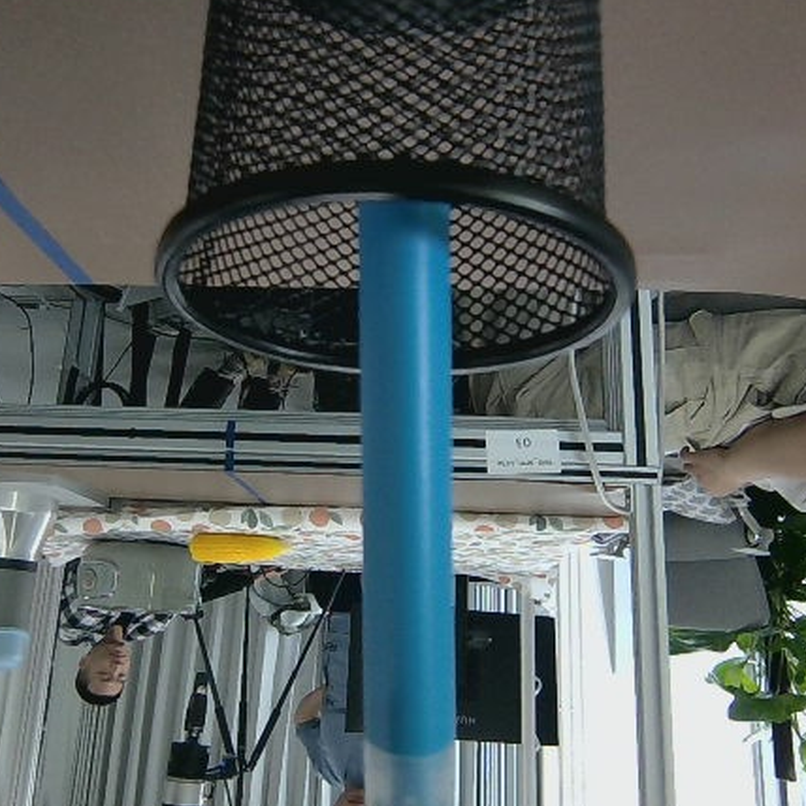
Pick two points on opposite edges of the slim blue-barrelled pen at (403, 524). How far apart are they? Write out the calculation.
True size ≈ 1.1 cm
Edges: (364, 524), (451, 524)
Size in the image = 451 - 364 = 87 px
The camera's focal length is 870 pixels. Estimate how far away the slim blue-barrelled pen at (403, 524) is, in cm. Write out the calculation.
Distance = focal length · true size / size in the image = 870 · 1.1 / 87 = 11.0 cm
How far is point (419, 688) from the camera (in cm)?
10.9
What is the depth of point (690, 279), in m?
0.457
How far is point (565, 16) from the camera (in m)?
0.112
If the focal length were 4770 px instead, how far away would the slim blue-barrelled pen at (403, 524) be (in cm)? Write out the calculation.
Distance = focal length · true size / size in the image = 4770 · 1.1 / 87 = 60.3 cm
